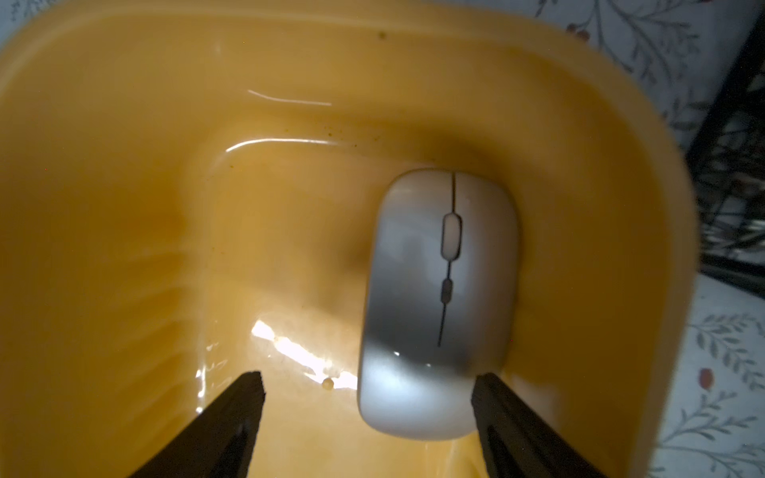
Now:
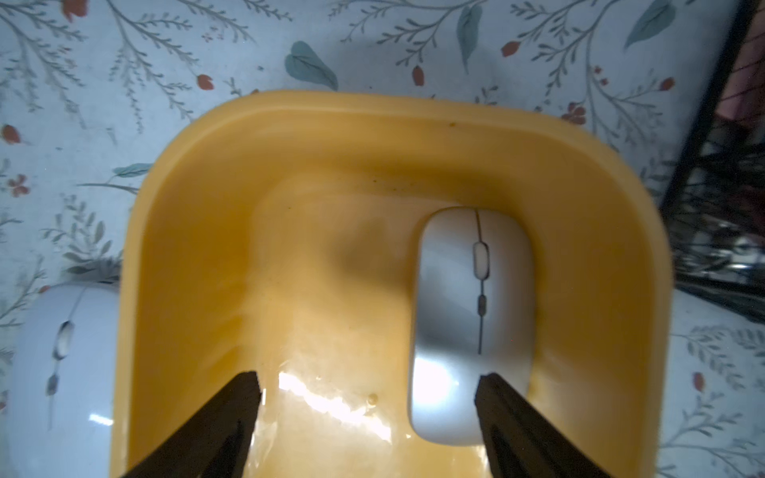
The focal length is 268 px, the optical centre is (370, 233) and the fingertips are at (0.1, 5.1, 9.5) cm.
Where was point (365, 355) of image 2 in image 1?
[319, 337]
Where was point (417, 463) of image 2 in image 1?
[374, 450]
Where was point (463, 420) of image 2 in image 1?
[416, 415]
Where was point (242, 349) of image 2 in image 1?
[182, 326]
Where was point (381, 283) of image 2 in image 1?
[338, 257]
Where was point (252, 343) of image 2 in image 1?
[193, 318]
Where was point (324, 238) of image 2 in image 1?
[273, 204]
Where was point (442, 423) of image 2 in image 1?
[393, 416]
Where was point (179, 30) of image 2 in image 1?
out of view
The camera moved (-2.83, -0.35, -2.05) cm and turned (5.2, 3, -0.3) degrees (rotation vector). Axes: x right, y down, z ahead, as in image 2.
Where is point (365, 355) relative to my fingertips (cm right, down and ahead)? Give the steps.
Same point in image 1: (319, 337)
Lens distortion: small
Corrected for the turn = (319, 337) rotated by (-5.2, -3, 0.3) degrees = (301, 367)
Disparity in x = 301 − 365 = -64 px
Pixels from centre = 301 − 370 = -69 px
Depth = (focal length × move right − pixels from centre × move ahead) / disparity = (268 × (-2.83) − (-69) × (-2.05)) / (-64) = (-758.44 − 141.45) / (-64) = -899.89 / (-64) = 14.1 cm
Right of the camera ≈ -0.3 cm
Down from the camera ≈ 5.9 cm
From the fingertips = (right, down, depth) − fingertips = (-0.3, 5.9, 14.1) − (0.1, 5.1, 9.5) = (-0.4, 0.8, 4.6) cm
Would closing now pinch that exact spot? no
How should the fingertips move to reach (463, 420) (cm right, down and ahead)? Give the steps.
Same point in image 1: (416, 415)
Lens distortion: small
Corrected for the turn = (416, 415) rotated by (-5.2, -3, 0.3) degrees = (403, 452)
Disparity in x = 403 − 463 = -60 px
Pixels from centre = 403 − 370 = 33 px
Depth = (focal length × move right − pixels from centre × move ahead) / disparity = (268 × (-2.83) − 33 × (-2.05)) / (-60) = (-758.44 − (-67.65)) / (-60) = -690.79 / (-60) = 11.5 cm
Right of the camera ≈ 4.0 cm
Down from the camera ≈ 7.5 cm
From the fingertips = (right, down, depth) − fingertips = (4.0, 7.5, 11.5) − (0.1, 5.1, 9.5) = (3.9, 2.4, 2.0) cm
Would closing now pinch that exact spot? no
